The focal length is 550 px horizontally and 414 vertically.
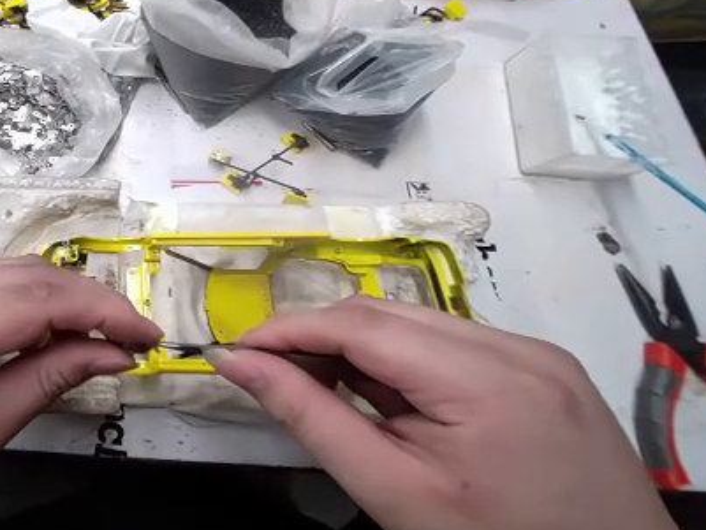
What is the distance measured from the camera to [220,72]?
1.198ft

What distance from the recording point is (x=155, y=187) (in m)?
0.37

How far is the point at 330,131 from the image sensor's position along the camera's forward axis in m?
0.42

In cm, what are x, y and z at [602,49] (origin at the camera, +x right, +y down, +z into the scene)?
(17.8, -21.7, 50.4)

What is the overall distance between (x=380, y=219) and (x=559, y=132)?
0.468ft

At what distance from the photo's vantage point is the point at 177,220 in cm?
36.0

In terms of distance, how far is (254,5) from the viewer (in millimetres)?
366

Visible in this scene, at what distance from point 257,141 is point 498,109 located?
18.8cm

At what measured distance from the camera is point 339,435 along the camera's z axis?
21.5cm

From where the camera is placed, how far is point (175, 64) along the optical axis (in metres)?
0.36

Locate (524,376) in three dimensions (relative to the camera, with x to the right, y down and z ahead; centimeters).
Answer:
(4.2, 3.8, 20.7)

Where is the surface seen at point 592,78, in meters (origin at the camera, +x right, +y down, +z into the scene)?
(0.166, -0.184, 0.495)

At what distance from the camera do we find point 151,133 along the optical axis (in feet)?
1.25

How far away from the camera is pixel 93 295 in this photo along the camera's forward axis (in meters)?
0.19
